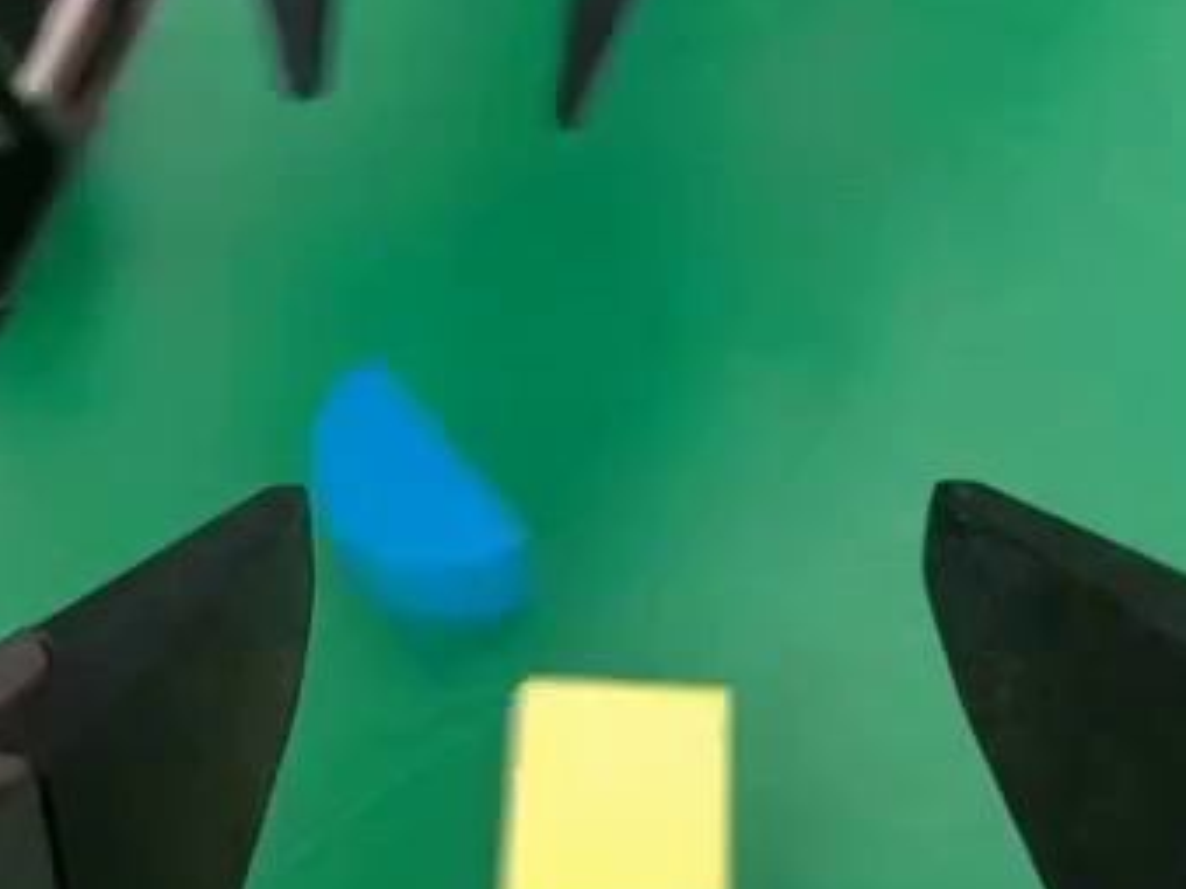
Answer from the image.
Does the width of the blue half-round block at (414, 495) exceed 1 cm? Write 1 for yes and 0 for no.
1

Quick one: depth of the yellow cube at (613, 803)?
16 cm

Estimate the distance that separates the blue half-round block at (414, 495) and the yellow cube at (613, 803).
5 cm

